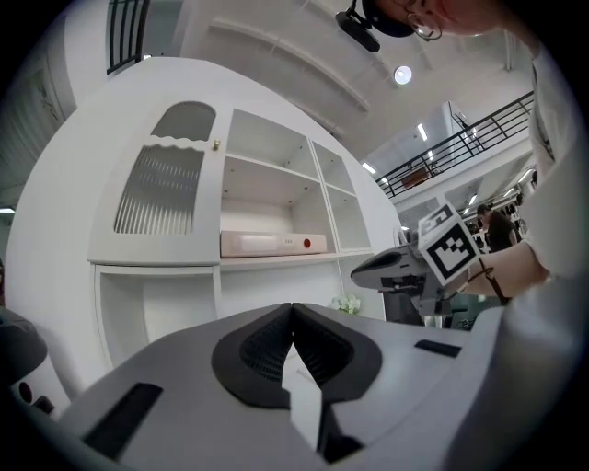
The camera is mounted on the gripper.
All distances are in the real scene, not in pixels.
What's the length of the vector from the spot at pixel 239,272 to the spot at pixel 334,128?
530.2 centimetres
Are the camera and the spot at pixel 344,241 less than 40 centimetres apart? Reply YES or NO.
NO
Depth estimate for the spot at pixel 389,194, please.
395.4 centimetres
